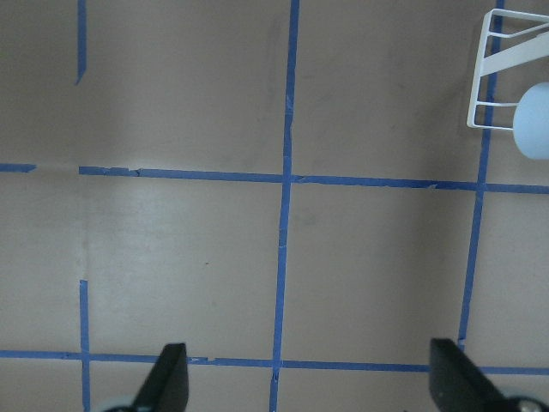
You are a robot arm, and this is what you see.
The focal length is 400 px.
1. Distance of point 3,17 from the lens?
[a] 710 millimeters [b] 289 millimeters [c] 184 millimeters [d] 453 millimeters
[d] 453 millimeters
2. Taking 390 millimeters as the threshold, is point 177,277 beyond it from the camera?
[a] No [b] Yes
[b] Yes
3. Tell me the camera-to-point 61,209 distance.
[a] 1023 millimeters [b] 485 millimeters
[b] 485 millimeters
